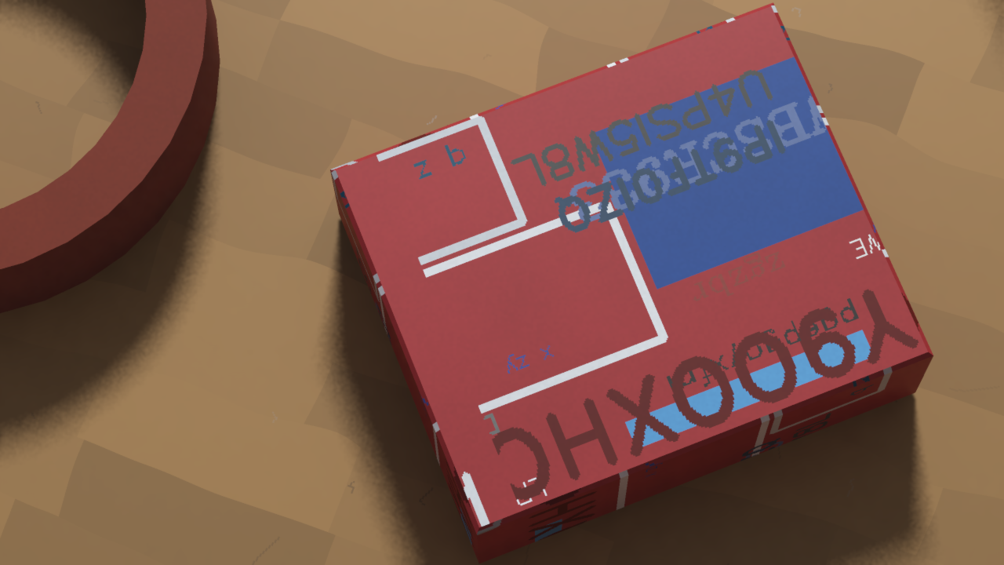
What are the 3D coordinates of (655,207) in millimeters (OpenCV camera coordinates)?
(27, -13, 527)

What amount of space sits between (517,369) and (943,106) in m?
0.102

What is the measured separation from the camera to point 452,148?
53.1 cm

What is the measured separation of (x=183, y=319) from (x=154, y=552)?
43mm

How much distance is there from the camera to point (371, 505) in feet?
1.773

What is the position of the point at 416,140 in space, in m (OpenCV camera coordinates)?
(-0.015, -0.025, 0.531)

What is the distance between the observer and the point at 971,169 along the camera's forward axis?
557 mm

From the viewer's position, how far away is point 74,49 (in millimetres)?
566

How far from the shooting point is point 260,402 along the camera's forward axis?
54.6 centimetres

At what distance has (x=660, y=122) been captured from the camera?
532 mm

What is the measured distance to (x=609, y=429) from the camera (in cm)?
51.6

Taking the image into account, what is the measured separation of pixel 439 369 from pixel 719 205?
57 mm

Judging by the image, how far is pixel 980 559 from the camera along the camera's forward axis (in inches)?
21.12

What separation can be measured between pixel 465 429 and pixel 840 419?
2.82 inches

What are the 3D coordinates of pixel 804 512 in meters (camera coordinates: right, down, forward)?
(0.054, 0.041, 0.539)

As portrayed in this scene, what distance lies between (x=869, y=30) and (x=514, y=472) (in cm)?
11.6

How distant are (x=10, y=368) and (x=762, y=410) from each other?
0.453 ft

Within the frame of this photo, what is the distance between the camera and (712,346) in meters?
0.520
